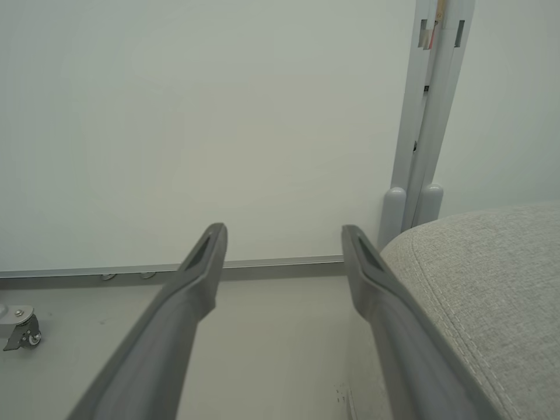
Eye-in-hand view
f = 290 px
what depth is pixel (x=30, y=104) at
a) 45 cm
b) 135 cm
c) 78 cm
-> a
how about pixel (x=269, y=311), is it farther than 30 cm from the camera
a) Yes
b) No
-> a
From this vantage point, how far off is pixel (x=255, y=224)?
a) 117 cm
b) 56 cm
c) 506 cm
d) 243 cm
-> b
